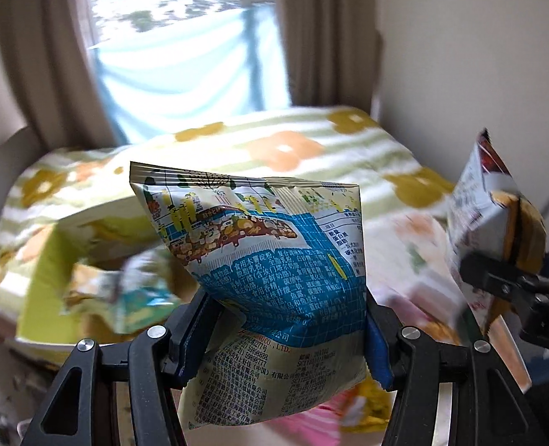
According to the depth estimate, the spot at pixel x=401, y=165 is 84.8 cm from the camera.
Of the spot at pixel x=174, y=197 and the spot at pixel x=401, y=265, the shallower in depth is the spot at pixel x=174, y=197.
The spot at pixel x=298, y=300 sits 7.2 cm from the camera.
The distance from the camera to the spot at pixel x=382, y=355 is 6.7 cm.
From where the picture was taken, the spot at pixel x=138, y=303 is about 32.6 cm away.
